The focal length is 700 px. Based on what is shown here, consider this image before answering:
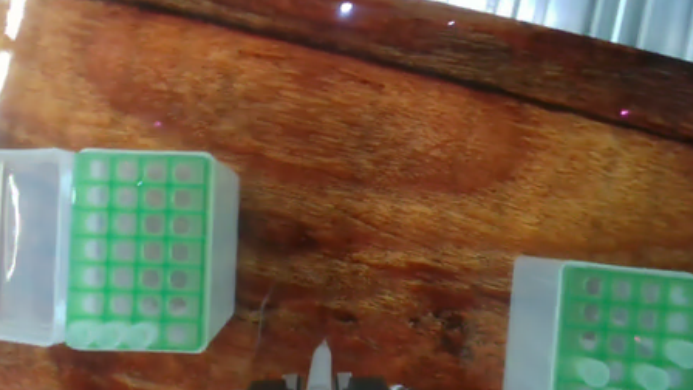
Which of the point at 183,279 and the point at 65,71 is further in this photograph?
the point at 65,71

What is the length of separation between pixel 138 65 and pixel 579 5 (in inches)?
14.40

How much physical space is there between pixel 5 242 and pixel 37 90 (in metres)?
0.142

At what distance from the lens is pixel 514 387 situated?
53.6 cm

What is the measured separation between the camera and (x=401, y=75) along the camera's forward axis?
575 millimetres

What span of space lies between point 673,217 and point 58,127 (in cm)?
50.6

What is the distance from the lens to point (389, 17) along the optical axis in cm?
57.6

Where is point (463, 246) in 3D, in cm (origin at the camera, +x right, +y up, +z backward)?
(9.5, -4.2, -57.2)

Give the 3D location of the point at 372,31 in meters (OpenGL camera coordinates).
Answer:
(0.021, 0.134, -0.575)

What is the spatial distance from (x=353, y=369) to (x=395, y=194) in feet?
0.478

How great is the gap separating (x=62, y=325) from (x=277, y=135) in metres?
0.224

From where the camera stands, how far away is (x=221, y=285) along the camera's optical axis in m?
0.483

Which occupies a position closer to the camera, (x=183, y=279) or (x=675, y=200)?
(x=183, y=279)

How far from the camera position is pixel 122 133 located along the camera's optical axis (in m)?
0.566

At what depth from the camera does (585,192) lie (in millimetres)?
576

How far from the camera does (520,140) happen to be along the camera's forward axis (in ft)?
1.889

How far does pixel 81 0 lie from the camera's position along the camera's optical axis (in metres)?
0.569

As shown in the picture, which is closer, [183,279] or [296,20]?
[183,279]

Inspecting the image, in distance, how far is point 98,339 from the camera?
1.390 feet

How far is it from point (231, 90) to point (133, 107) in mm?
81

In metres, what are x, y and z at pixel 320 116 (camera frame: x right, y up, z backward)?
(-0.021, 0.064, -0.571)
